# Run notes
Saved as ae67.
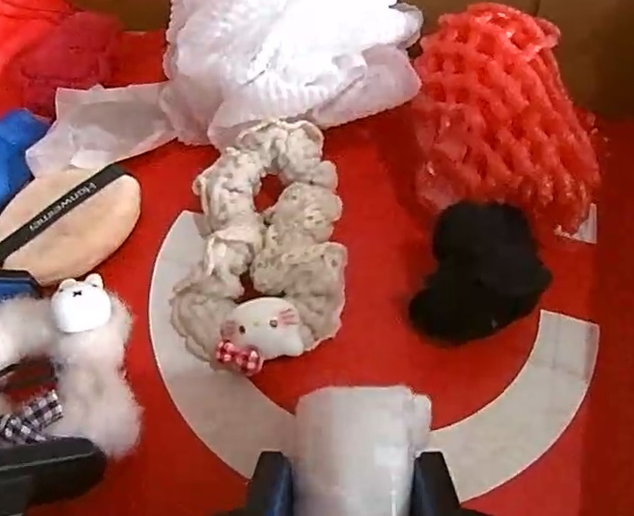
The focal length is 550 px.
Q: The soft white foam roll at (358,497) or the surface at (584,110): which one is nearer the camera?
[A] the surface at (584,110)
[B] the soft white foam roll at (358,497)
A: B
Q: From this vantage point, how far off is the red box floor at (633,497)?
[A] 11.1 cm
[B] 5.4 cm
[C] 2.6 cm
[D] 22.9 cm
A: A
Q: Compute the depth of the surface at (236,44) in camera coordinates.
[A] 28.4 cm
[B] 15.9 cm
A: B
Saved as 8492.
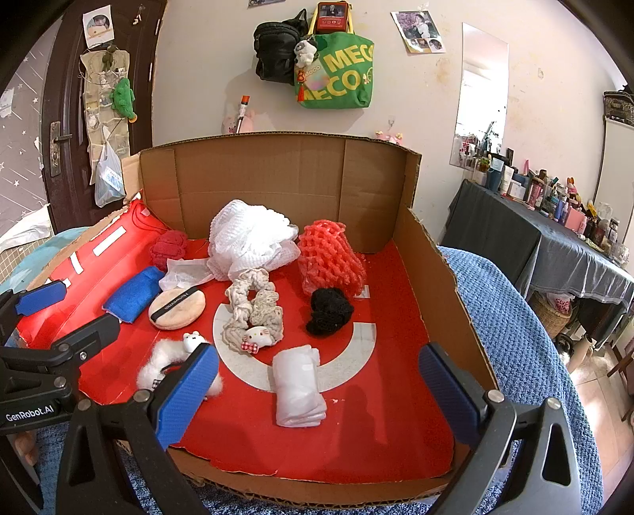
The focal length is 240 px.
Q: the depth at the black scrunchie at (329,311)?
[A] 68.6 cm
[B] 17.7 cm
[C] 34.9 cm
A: B
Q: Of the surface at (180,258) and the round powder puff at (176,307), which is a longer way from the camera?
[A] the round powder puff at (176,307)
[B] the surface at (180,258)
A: B
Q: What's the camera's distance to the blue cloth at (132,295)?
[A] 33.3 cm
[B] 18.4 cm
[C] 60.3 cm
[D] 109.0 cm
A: B
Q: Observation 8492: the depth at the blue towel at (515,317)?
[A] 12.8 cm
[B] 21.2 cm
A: B
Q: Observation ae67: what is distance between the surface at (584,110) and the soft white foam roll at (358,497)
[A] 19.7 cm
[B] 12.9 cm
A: A
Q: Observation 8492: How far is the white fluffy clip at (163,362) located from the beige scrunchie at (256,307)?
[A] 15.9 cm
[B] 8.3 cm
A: B
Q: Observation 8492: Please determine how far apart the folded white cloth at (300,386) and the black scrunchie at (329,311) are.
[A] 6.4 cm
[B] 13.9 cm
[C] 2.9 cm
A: A
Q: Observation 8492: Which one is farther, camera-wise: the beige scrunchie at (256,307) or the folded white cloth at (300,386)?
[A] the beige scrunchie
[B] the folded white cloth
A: A
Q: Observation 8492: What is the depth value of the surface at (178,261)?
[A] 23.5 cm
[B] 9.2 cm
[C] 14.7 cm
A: A
